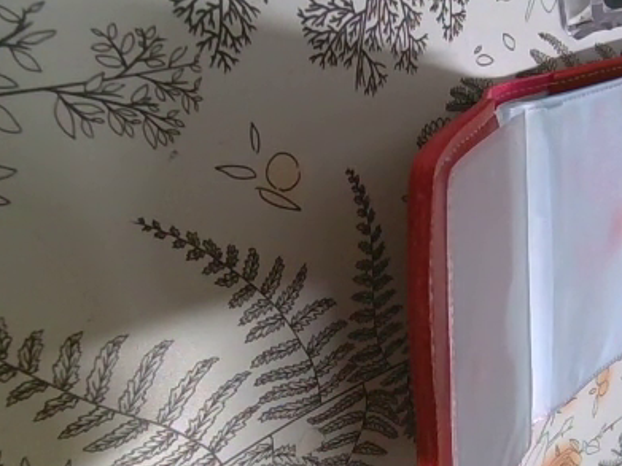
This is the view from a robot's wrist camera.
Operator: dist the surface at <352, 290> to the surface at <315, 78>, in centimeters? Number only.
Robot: 4.4
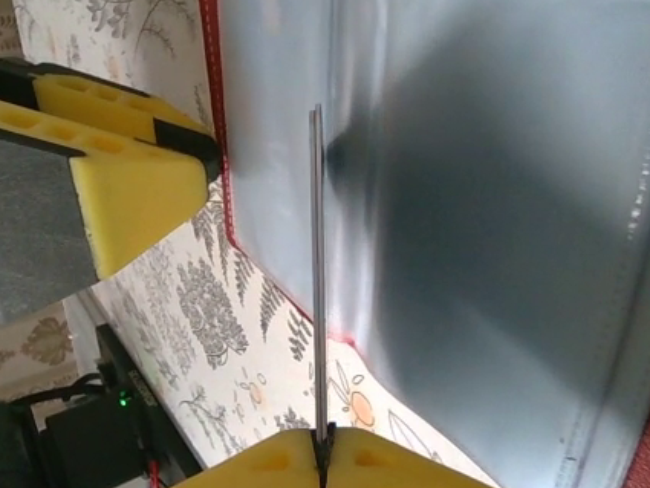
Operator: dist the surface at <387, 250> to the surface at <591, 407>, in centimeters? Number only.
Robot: 5.3
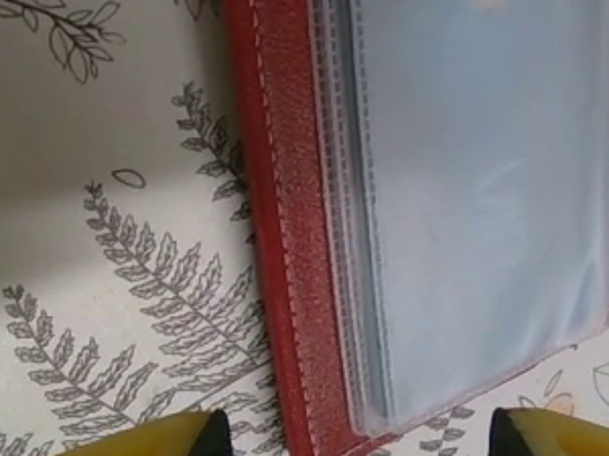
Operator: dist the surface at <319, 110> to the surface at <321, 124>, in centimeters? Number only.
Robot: 0.2
